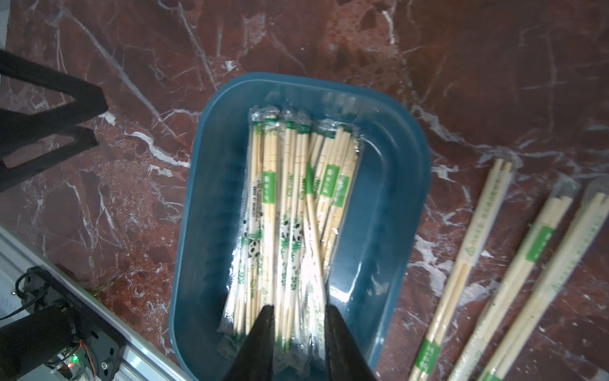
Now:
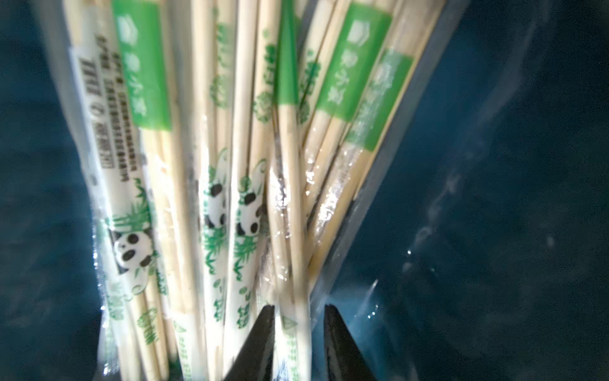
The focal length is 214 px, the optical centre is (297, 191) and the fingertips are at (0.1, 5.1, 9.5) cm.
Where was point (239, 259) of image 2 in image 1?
[293, 251]
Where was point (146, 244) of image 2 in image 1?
[257, 246]
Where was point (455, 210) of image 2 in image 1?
[377, 229]
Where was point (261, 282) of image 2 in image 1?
[302, 265]
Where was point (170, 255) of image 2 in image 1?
[267, 251]
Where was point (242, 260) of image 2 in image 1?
[294, 252]
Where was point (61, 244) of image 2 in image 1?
[218, 253]
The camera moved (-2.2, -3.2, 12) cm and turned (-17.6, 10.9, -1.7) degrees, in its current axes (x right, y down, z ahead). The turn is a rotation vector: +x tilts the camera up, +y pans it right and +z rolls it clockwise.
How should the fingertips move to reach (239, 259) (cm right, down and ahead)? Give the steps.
In image 1: (293, 251)
Lens distortion: small
With the camera's turn undone = (293, 251) rotated by (17.6, -10.9, 1.7) degrees = (251, 183)
Parallax in y = 183 - 259 = -76 px
Pixels from centre = 183 - 191 = -8 px
Depth = (focal length * move down - pixels from centre * move ahead) / parallax = (214 * (-3.2) - (-8) * 12) / (-76) = (-684.8 - (-96)) / (-76) = -588.8 / (-76) = 7.7 cm
Right of the camera ~ -2.1 cm
Down from the camera ~ 2.3 cm
From the fingertips = (right, down, depth) - fingertips = (-2.1, 2.3, 7.7) - (0.1, 5.1, 9.5) = (-2.2, -2.8, -1.8) cm
Would the fingertips close on that exact spot? no
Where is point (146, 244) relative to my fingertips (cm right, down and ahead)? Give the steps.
In image 1: (257, 246)
Lens distortion: small
With the camera's turn undone = (257, 246) rotated by (17.6, -10.9, 1.7) degrees = (214, 178)
Parallax in x = 214 - 146 = 68 px
Pixels from centre = 214 - 297 = -83 px
Depth = (focal length * move right - pixels from centre * move ahead) / parallax = (214 * (-2.2) - (-83) * 12) / 68 = (-470.8 - (-996)) / 68 = 525.2 / 68 = 7.7 cm
Right of the camera = (x - centre x) * depth / focal length = (146 - 297) * 7.7 / 214 = -5.4 cm
Down from the camera = (y - centre y) * depth / focal length = (244 - 191) * 7.7 / 214 = 1.9 cm
From the fingertips = (right, down, depth) - fingertips = (-5.4, 1.9, 7.7) - (0.1, 5.1, 9.5) = (-5.5, -3.2, -1.8) cm
Would the fingertips close on that exact spot? no
